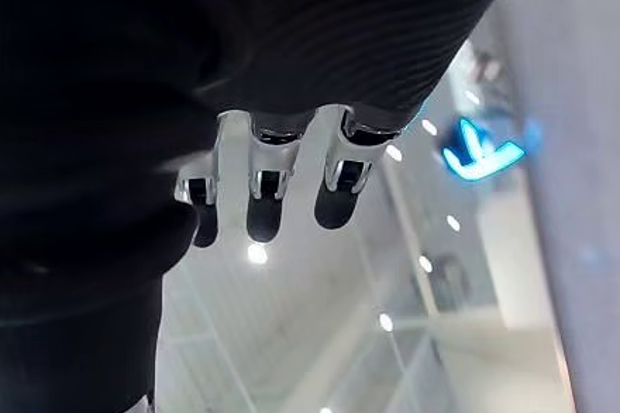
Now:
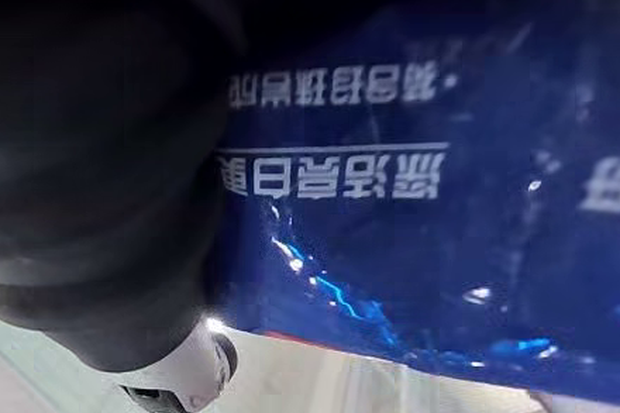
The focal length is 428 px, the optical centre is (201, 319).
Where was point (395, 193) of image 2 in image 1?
out of view
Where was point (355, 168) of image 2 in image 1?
out of view
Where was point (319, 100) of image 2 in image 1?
out of view
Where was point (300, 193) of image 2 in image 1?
out of view
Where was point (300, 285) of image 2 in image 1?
out of view
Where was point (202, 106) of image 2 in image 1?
moved
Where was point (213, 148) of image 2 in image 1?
moved
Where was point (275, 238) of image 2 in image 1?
out of view
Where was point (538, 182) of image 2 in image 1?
out of view
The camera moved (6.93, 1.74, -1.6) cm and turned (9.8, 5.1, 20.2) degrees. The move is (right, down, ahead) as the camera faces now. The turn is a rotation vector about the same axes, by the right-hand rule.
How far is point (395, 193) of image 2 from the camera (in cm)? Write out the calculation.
Same point in image 1: out of view, so can't triangulate
Depth by eye ≈ 5.7 cm
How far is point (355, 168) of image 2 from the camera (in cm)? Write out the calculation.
Same point in image 1: out of view, so can't triangulate
Depth by eye ≈ 6.0 cm
